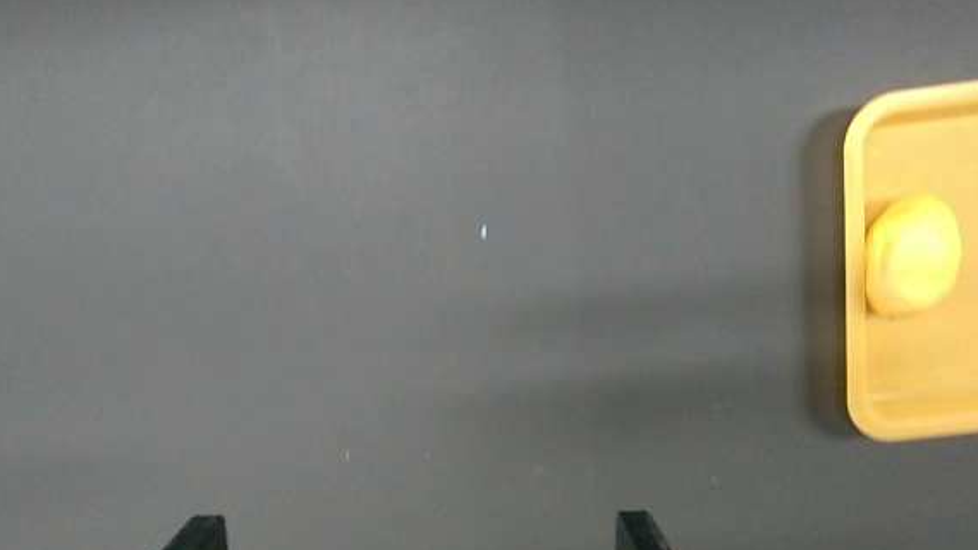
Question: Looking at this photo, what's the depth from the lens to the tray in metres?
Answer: Around 0.537 m.

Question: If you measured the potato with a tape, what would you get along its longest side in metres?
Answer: About 0.086 m, I think.

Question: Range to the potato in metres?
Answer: Its depth is about 0.467 m.

